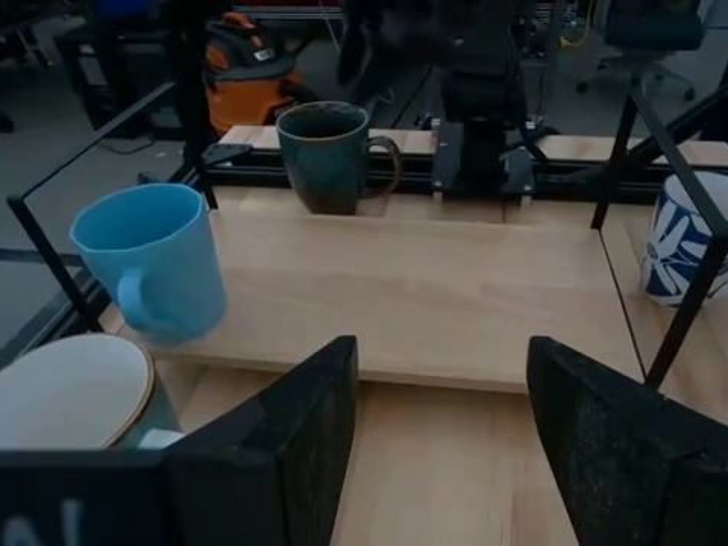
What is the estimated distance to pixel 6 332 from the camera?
175.6 centimetres

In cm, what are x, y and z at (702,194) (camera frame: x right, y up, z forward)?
(18.6, 4.3, 25.4)

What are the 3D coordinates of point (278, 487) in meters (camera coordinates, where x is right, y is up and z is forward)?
(-0.010, -0.025, 0.059)

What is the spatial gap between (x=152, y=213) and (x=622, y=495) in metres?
0.386

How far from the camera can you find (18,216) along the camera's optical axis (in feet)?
1.050

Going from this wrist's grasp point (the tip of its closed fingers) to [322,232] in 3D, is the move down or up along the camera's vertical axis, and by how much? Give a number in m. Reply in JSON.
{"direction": "up", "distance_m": 0.060}

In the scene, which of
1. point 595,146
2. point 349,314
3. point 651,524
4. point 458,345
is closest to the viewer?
point 651,524

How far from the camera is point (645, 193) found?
22.24 inches

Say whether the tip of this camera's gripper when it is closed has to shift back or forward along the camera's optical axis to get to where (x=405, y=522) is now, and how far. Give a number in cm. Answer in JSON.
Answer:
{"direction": "forward", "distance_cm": 20.6}

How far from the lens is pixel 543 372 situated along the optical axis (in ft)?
0.307

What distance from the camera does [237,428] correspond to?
6.7cm

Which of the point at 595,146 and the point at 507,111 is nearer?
the point at 507,111

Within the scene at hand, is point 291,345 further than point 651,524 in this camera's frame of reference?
Yes

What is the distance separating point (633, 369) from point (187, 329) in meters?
0.331

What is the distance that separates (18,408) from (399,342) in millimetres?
233

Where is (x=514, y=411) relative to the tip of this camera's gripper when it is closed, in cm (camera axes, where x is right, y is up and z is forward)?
(9.7, -8.7, 26.2)

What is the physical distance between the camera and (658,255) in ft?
1.353

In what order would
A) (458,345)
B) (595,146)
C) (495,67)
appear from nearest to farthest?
(458,345) → (495,67) → (595,146)

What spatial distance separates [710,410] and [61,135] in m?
3.440

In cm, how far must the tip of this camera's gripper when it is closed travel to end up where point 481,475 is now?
26.3

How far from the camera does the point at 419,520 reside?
1.031 feet

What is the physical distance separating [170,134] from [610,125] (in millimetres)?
2482

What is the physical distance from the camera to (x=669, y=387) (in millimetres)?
372

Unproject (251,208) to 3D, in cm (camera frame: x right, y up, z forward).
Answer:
(-13.5, 7.8, 60.8)

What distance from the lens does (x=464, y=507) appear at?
0.318m

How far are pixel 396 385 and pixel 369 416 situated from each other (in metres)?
0.035

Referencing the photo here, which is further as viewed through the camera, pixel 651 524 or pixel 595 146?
pixel 595 146
